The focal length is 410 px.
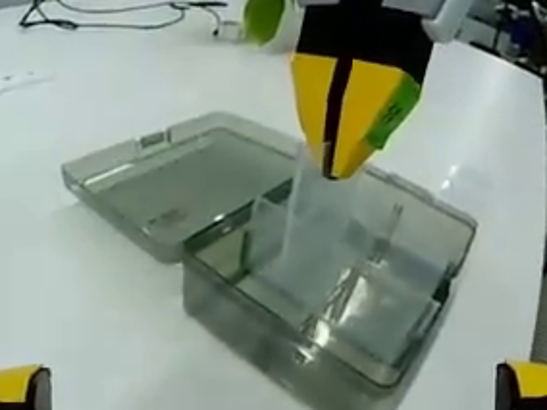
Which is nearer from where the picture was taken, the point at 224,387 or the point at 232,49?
the point at 224,387

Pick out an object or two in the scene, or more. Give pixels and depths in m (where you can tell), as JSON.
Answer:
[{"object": "clear divider", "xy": [316, 220]}, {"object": "box", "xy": [403, 310], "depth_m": 0.244}]

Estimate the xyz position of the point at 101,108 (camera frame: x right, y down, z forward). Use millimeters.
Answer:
(-182, -101, 394)

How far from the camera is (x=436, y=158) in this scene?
0.450 metres

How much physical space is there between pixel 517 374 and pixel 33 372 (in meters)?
0.133

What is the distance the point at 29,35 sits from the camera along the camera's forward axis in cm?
59.3

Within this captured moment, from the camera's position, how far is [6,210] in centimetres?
24.3

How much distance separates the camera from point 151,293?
0.219 meters

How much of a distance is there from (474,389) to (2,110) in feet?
1.584

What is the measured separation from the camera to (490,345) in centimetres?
22.8

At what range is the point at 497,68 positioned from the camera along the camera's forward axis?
50.74 inches

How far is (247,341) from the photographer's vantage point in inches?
7.94

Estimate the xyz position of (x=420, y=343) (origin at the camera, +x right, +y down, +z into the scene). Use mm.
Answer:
(66, 63, 168)

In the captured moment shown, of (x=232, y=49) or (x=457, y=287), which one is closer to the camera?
(x=457, y=287)

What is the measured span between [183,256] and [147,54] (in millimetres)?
487

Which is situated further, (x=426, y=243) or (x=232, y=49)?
(x=232, y=49)

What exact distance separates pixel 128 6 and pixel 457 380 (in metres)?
1.015

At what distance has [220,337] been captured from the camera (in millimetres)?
204
